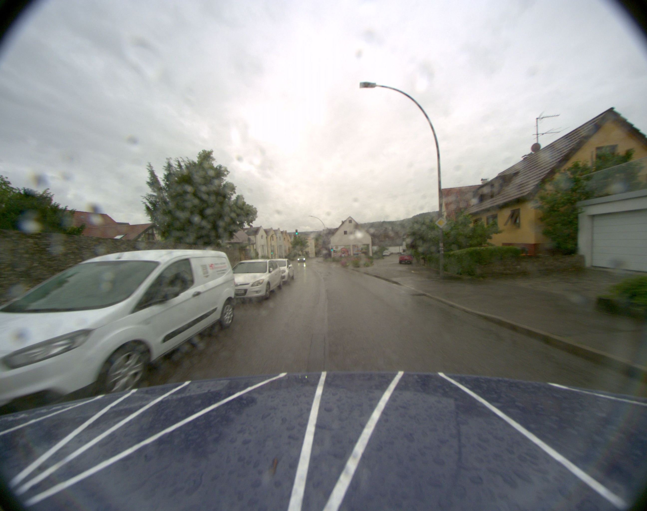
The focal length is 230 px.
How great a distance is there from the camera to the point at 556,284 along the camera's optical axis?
8002 mm

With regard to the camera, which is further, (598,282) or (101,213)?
(101,213)

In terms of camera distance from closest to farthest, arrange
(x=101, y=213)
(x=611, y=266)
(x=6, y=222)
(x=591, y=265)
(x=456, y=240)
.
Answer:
(x=611, y=266)
(x=591, y=265)
(x=456, y=240)
(x=6, y=222)
(x=101, y=213)

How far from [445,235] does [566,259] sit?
513cm

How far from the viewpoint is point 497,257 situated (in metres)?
10.2

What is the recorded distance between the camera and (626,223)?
8020mm

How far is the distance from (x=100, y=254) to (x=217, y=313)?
486 cm

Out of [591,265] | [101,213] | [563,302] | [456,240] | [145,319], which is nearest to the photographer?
[145,319]

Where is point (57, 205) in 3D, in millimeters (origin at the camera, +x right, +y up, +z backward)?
(-23129, 4548, -19636)

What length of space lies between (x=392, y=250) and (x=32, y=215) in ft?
255

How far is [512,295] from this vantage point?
7.45m

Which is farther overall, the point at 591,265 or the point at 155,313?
the point at 591,265

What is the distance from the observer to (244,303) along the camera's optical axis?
27.4ft

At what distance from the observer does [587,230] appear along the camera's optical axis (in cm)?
930

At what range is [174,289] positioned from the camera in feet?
11.8

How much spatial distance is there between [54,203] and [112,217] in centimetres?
1862

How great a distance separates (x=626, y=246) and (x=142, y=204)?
21406 millimetres

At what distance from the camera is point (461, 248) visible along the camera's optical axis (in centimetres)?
1469

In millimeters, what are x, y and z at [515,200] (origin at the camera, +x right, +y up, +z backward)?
(10407, 3117, -12373)

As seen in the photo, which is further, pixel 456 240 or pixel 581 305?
pixel 456 240

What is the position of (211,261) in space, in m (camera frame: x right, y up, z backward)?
(-2.40, -0.08, -4.80)

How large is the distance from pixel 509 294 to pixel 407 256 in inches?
959

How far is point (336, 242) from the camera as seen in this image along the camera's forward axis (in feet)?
163
